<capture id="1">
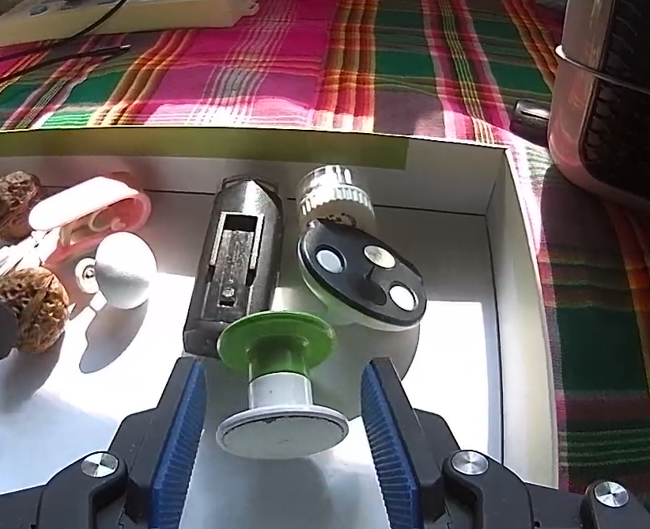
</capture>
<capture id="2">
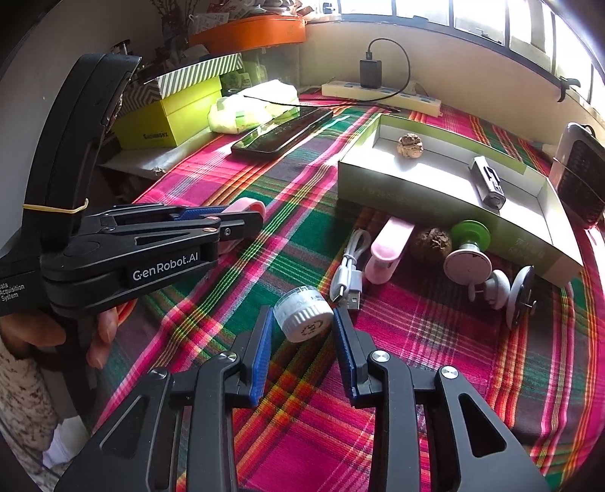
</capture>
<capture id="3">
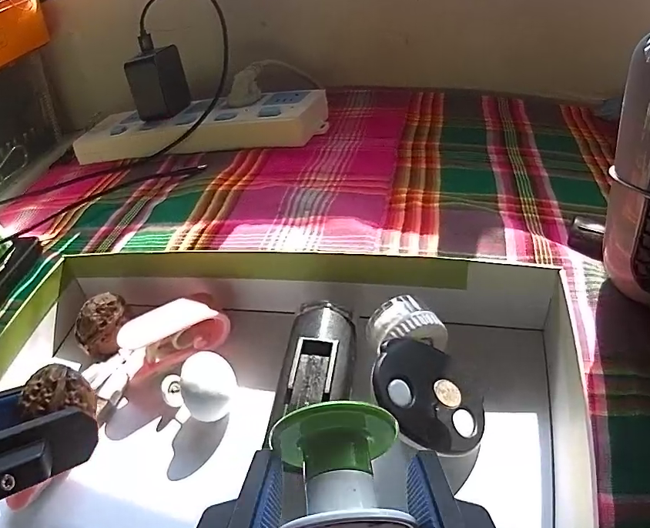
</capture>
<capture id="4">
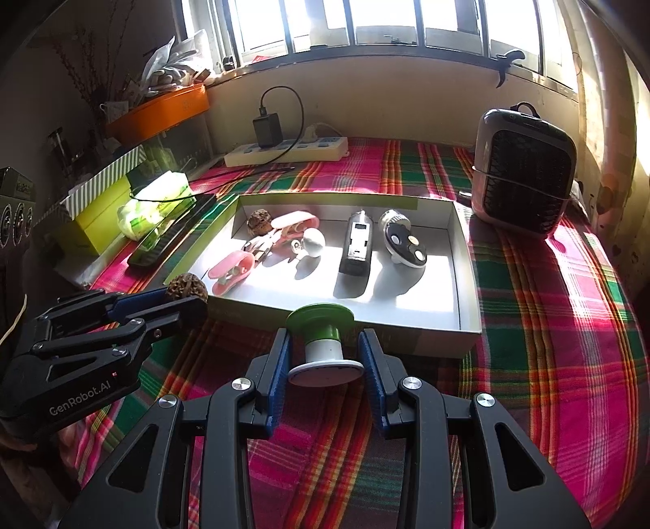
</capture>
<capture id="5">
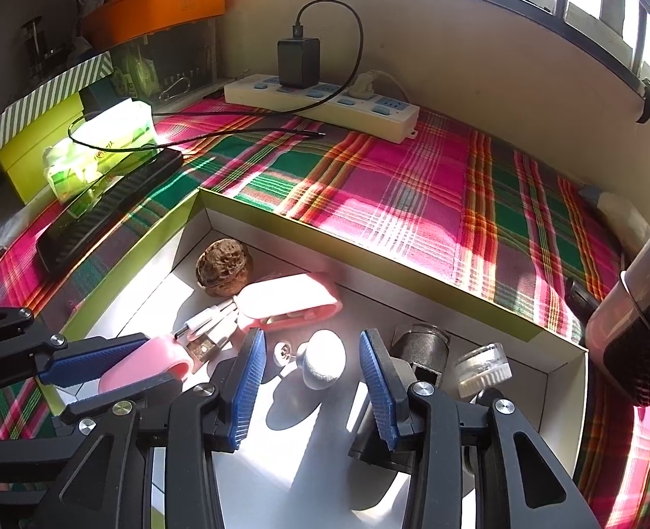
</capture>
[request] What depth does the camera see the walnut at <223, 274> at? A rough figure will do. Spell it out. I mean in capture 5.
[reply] one hundred thirty millimetres
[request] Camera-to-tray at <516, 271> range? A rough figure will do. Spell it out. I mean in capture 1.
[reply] one hundred forty-nine millimetres
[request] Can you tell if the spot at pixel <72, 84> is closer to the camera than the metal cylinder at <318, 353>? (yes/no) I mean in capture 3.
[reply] no
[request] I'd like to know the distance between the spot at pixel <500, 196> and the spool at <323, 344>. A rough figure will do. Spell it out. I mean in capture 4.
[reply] two hundred thirty-six millimetres
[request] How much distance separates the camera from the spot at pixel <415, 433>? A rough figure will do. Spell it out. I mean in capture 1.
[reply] eighty-nine millimetres
